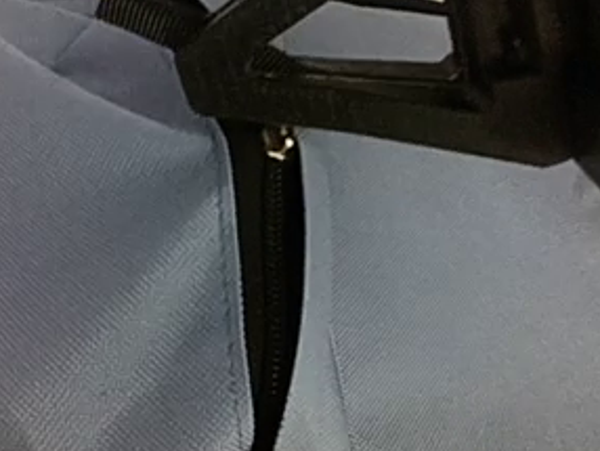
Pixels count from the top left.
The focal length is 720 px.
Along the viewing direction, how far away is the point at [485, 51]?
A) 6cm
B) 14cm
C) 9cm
B) 14cm
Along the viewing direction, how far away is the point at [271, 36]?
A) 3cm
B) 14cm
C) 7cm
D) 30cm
B) 14cm
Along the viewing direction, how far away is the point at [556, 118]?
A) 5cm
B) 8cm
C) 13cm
C) 13cm
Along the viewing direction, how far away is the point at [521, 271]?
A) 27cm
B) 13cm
A) 27cm
